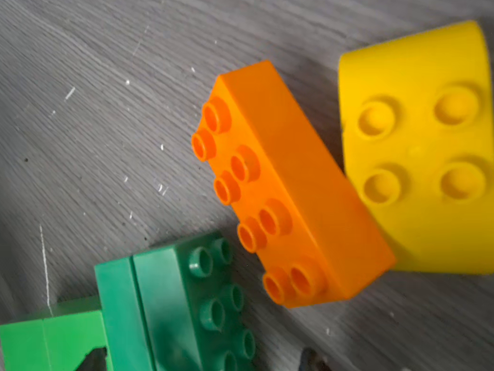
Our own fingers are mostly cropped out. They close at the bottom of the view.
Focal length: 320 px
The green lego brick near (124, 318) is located 3.5 centimetres from the end effector's fingertips.
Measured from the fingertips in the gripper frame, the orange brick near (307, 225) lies 2.4 centimetres to the right, 4.4 centimetres up and 0.4 centimetres forward.
